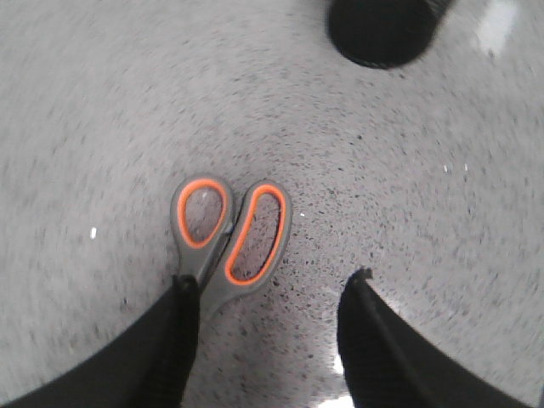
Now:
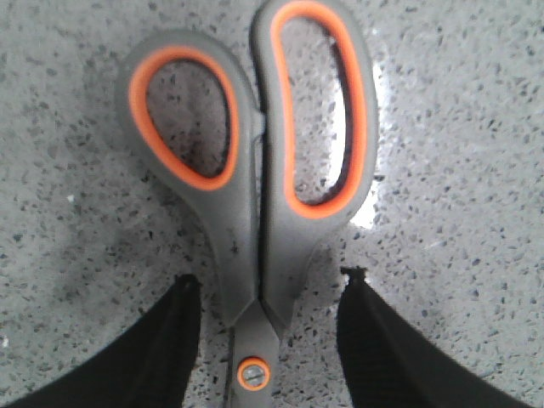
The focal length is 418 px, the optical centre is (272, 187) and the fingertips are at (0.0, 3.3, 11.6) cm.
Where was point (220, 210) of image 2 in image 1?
[192, 259]
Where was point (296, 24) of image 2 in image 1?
[268, 196]
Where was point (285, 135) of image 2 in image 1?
[238, 238]
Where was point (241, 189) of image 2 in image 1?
[206, 253]
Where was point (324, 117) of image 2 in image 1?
[262, 241]
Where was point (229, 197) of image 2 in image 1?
[199, 254]
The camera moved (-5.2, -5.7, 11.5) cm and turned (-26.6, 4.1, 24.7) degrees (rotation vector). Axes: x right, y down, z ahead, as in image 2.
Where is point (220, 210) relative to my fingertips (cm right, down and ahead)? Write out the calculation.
In image 1: (192, 259)
Lens distortion: small
Without the rotation = (192, 259) rotated by (26.6, -4.1, -24.7) degrees = (156, 102)
Disparity in y = 102 - 210 = -108 px
Pixels from centre = 102 - 187 = -85 px
Depth = (focal length × move down - pixels from centre × move ahead) / disparity = (418 × (-5.7) - (-85) × 11.5) / (-108) = (-2382.6 - (-977.5)) / (-108) = -1405.1 / (-108) = 13.0 cm
Right of the camera = (x - centre x) × depth / focal length = (220 - 272) × 13.0 / 418 = -1.6 cm
Down from the camera = (y - centre y) × depth / focal length = (210 - 187) × 13.0 / 418 = 0.7 cm
From the fingertips = (right, down, depth) - fingertips = (-1.6, 0.7, 13.0) - (0.0, 3.3, 11.6) = (-1.6, -2.6, 1.4) cm
Would the fingertips close on that exact spot? no
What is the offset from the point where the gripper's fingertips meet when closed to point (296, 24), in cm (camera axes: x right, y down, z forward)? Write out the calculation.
In image 1: (268, 196)
Lens distortion: small
Without the rotation = (268, 196) rotated by (26.6, -4.1, -24.7) degrees = (196, 3)
Disparity in x = 196 - 296 = -100 px
Pixels from centre = 196 - 272 = -76 px
Depth = (focal length × move right - pixels from centre × move ahead) / disparity = (418 × (-5.2) - (-76) × 11.5) / (-100) = (-2173.6 - (-874)) / (-100) = -1299.6 / (-100) = 13.0 cm
Right of the camera = (x - centre x) × depth / focal length = (296 - 272) × 13.0 / 418 = 0.7 cm
Down from the camera = (y - centre y) × depth / focal length = (24 - 187) × 13.0 / 418 = -5.1 cm
From the fingertips = (right, down, depth) - fingertips = (0.7, -5.1, 13.0) - (0.0, 3.3, 11.6) = (0.7, -8.4, 1.4) cm
Would the fingertips close on that exact spot? no
